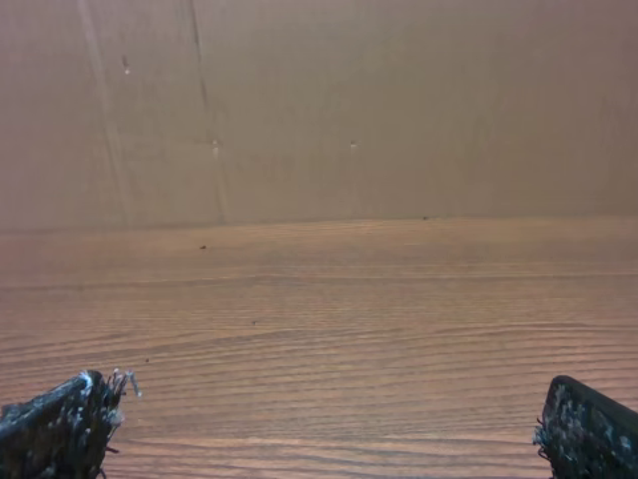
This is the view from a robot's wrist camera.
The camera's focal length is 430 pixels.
Measured from the camera, the spot at (564,53) is 0.53 metres away.
In this photo, of the spot at (521,274) and the spot at (144,441), the more distant one is the spot at (521,274).
The depth at the spot at (621,204) is 0.61 metres.
From the lens, the spot at (625,36) is about 0.52 metres away.
The camera sees the spot at (525,204) at a depth of 0.61 metres.
Going straight from the spot at (625,36) to the spot at (525,204) covers 0.24 metres.
The spot at (144,441) and the spot at (621,204) sit about 0.67 metres from each other.
